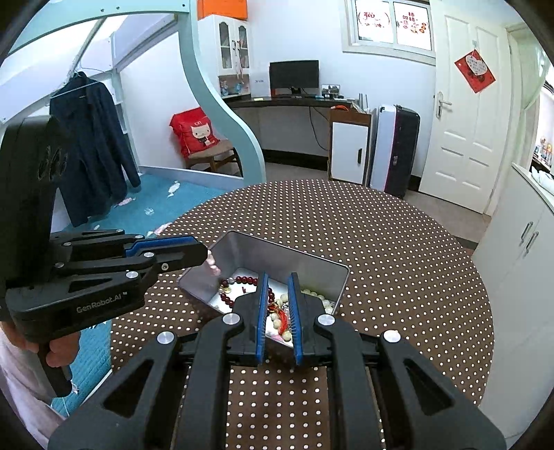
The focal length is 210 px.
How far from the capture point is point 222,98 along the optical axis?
1.760 metres

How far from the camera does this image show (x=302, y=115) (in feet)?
6.665

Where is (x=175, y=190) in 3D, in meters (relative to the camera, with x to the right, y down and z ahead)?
(-0.556, -0.191, 1.070)

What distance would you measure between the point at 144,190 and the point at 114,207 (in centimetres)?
22.8

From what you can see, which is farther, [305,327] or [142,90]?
[142,90]

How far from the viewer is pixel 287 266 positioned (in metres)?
0.232

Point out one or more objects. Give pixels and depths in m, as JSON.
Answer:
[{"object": "metal tin", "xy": [313, 264], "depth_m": 0.210}, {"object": "polka-dot table", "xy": [398, 249], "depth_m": 0.289}]

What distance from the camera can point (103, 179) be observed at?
930mm

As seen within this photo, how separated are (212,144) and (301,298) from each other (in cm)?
192.0

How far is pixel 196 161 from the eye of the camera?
1.665m

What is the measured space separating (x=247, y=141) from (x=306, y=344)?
81.4cm

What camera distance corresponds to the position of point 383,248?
0.295m

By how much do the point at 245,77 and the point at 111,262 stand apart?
2.408m

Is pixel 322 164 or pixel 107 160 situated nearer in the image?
pixel 107 160

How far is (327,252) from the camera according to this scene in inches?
11.82

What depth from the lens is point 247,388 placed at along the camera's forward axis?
15.9 cm

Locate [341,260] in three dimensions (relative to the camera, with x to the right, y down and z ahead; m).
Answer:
(0.089, 0.048, 0.286)

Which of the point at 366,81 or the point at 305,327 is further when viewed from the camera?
the point at 366,81
